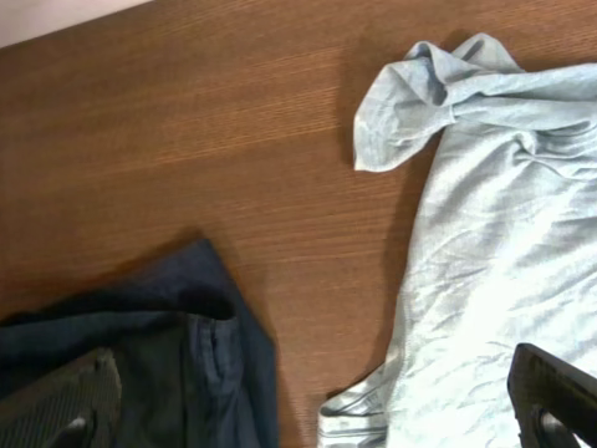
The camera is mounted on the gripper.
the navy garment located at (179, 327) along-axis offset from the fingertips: 17.7 cm
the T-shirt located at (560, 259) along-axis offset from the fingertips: 18.1 cm
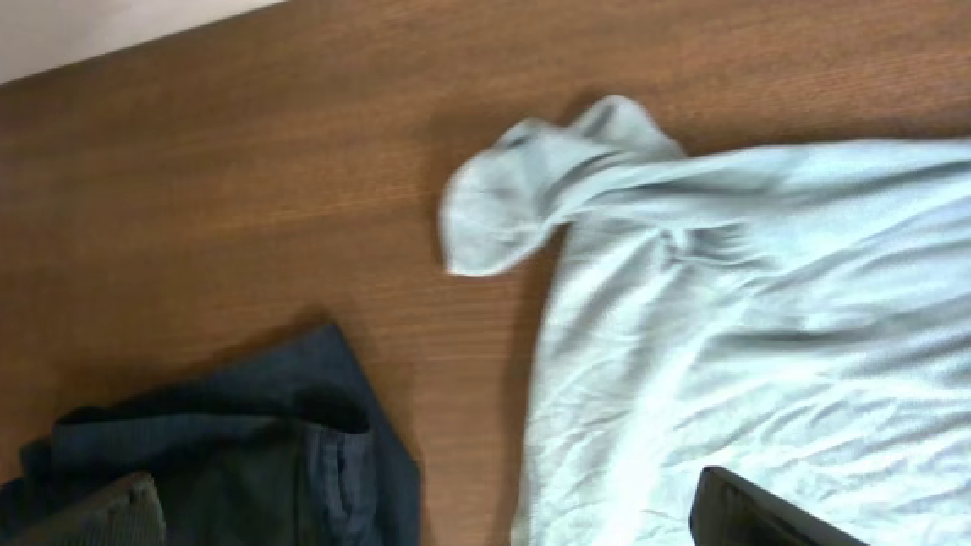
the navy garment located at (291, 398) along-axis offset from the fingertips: 21.1 cm
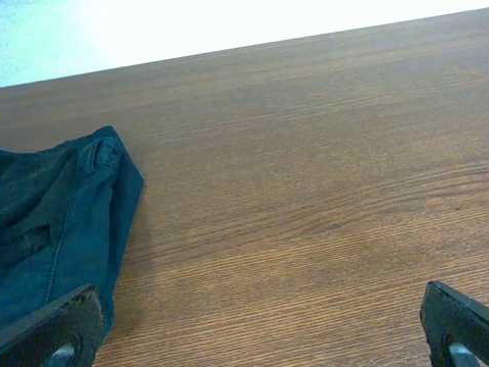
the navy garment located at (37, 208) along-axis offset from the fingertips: 14.6 cm
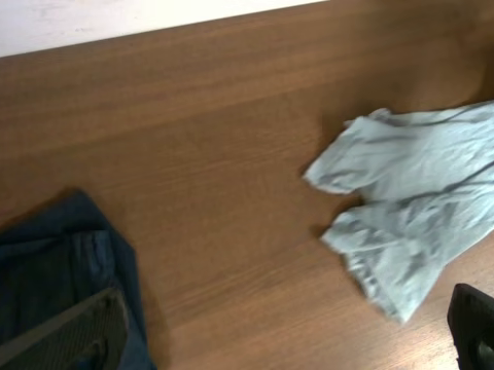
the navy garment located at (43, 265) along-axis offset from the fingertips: 23.0 cm
